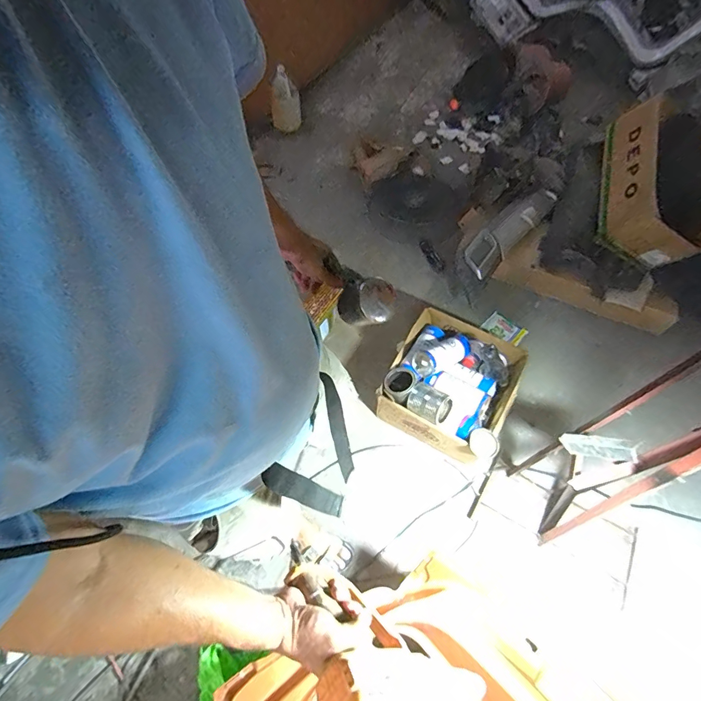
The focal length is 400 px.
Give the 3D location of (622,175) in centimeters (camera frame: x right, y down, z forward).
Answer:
(97.9, -63.2, 143.8)

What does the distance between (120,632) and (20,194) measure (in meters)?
0.34

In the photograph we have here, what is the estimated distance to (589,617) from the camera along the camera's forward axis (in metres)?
1.12

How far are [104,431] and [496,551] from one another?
49.37 inches

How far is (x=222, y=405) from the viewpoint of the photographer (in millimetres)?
306

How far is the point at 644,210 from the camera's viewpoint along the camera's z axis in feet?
4.50

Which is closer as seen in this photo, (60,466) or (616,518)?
(60,466)

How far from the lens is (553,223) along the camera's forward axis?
1.60 m

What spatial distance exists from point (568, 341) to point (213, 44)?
5.351 ft

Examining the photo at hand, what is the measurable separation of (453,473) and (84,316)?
1.29m

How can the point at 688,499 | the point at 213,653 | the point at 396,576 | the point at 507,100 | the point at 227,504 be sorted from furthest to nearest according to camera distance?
the point at 507,100 > the point at 688,499 > the point at 396,576 > the point at 213,653 > the point at 227,504

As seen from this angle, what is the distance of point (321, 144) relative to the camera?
2074 millimetres

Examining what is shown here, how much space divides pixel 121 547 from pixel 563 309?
1715 millimetres

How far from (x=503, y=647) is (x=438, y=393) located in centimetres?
61.2

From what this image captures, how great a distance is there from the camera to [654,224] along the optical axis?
1.36 m

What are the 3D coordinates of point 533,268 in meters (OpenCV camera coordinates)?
(0.717, -0.319, 1.562)

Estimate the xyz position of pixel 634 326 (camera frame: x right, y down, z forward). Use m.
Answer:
(1.093, -0.091, 1.534)

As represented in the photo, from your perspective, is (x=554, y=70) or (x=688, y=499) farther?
(x=554, y=70)

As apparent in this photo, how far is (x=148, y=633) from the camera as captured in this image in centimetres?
33.8

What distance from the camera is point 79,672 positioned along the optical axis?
1.05 meters

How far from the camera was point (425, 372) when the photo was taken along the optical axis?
4.085ft

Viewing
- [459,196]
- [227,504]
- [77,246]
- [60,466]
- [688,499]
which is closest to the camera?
[77,246]

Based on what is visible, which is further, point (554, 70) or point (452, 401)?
point (554, 70)
